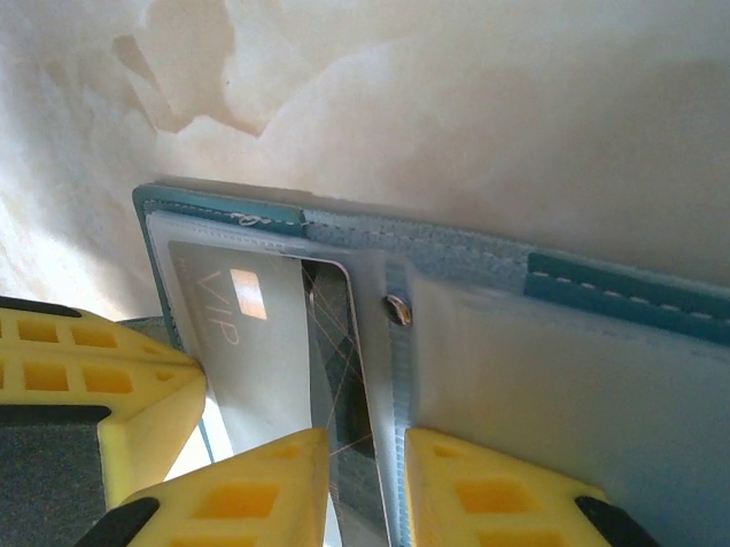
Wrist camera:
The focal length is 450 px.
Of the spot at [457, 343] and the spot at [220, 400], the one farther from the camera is the spot at [220, 400].
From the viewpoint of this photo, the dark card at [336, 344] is 0.094 m away.
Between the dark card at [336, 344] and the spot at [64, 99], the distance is 0.103 m.
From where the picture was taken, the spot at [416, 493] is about 0.078 m away.
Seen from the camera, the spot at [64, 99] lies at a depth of 0.123 m.
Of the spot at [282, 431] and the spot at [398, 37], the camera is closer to the spot at [398, 37].
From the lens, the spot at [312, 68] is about 0.075 m away.
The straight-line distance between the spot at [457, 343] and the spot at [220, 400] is 0.082 m.
